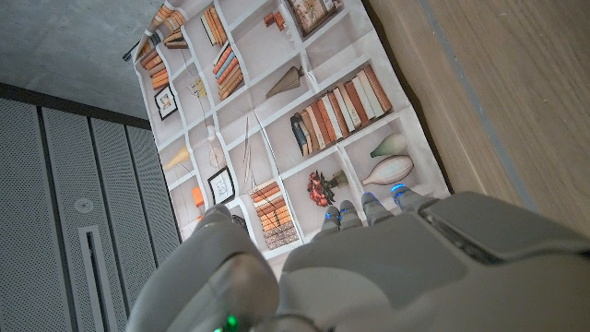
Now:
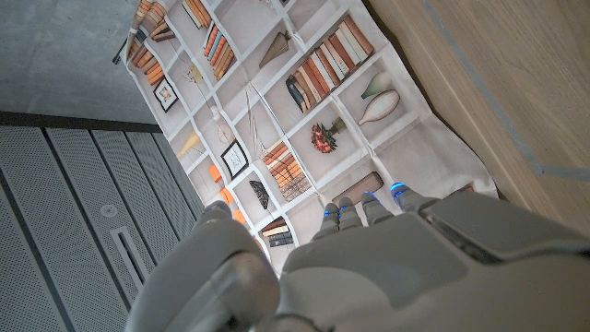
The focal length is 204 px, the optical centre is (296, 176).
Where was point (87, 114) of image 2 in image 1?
[90, 101]
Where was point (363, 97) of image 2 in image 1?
[372, 155]
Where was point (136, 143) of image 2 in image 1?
[135, 140]
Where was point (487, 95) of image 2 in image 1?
[530, 208]
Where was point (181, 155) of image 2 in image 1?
[167, 168]
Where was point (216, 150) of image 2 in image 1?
[204, 172]
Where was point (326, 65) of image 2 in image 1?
[337, 111]
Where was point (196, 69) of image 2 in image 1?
[202, 84]
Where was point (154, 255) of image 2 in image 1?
[120, 264]
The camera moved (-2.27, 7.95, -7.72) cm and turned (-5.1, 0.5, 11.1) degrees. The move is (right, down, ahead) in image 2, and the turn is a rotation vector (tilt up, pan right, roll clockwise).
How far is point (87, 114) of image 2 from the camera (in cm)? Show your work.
In image 1: (90, 101)
Lens distortion: small, but non-square pixels can throw off triangulation
Depth by eye ≈ 128.3 cm
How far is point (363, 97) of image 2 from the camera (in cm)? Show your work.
In image 1: (372, 155)
Lens distortion: small, but non-square pixels can throw off triangulation
Depth by eye ≈ 59.4 cm
